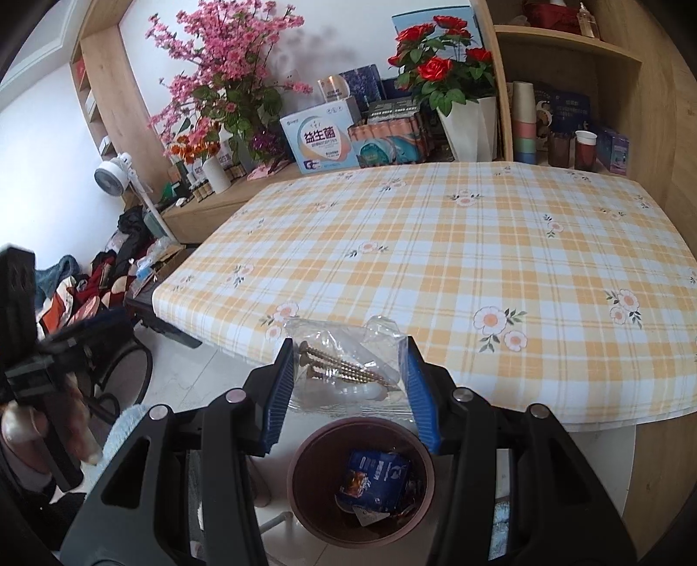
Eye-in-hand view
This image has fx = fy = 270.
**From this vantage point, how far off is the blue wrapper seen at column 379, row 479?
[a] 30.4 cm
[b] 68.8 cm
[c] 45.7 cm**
c

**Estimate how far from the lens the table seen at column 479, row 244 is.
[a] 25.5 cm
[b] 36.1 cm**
b

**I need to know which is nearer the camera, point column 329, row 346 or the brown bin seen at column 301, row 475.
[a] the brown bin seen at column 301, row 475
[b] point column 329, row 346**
b

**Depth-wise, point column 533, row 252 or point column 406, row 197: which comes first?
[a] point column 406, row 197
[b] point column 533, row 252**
b

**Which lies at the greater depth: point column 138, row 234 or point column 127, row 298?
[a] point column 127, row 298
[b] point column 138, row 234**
b

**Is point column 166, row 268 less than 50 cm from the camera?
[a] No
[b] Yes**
a

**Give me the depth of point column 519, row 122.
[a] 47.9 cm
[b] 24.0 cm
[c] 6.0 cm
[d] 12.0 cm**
a

